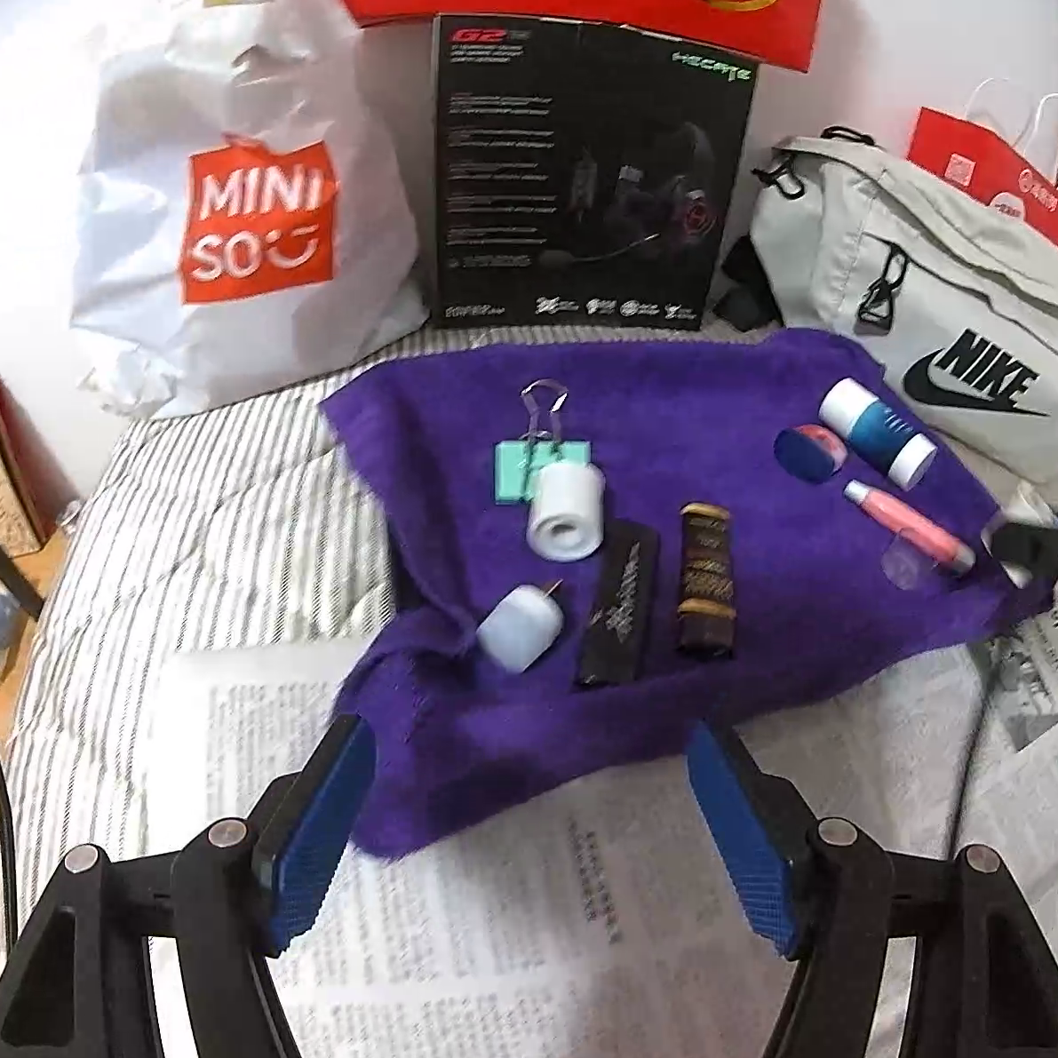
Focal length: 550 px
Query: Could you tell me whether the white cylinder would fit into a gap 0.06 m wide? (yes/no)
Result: Yes.
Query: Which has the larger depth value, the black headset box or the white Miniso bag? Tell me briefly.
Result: The black headset box is more distant.
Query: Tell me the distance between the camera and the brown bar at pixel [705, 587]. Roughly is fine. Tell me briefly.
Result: I'd say 0.21 m.
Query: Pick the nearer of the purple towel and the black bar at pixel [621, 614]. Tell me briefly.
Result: That would be the black bar.
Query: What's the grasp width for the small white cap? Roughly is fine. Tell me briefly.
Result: About 0.03 m, judging by the image.
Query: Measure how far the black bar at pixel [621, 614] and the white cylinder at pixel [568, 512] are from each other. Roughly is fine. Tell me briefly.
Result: Roughly 0.04 m in a straight line.
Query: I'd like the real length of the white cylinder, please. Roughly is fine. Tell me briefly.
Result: It's about 0.04 m long.
